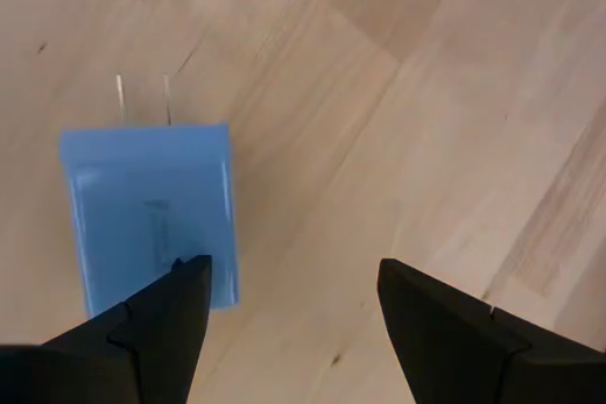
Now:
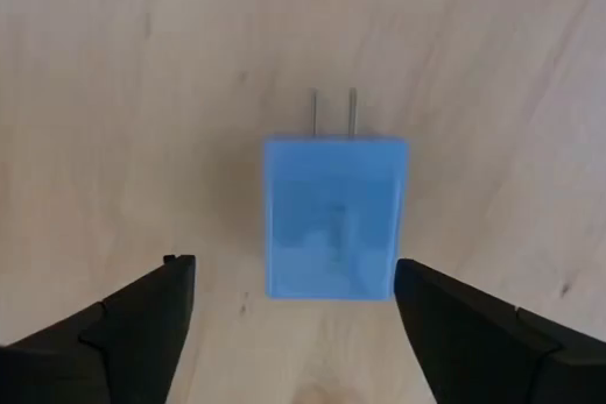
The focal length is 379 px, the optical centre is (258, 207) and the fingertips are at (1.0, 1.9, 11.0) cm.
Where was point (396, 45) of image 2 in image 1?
[225, 62]
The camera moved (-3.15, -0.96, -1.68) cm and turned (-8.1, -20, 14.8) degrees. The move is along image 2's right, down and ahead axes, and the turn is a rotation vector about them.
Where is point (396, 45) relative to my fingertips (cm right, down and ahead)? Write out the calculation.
In image 1: (225, 62)
Lens distortion: small
With the camera's turn undone = (225, 62) rotated by (8.1, 20, -14.8) degrees = (313, -9)
Disparity in x = 313 - 396 = -83 px
Pixels from centre = 313 - 258 = 55 px
Depth = (focal length * move right - pixels from centre * move ahead) / disparity = (379 * (-3.15) - 55 * (-1.68)) / (-83) = (-1193.85 - (-92.4)) / (-83) = -1101.45 / (-83) = 13.3 cm
Right of the camera = (x - centre x) * depth / focal length = (396 - 258) * 13.3 / 379 = 4.8 cm
Down from the camera = (y - centre y) * depth / focal length = (45 - 207) * 13.3 / 379 = -5.7 cm
Offset = (right, down, depth) - fingertips = (4.8, -5.7, 13.3) - (1.0, 1.9, 11.0) = (3.8, -7.6, 2.3) cm
Would the fingertips close on that exact spot? no
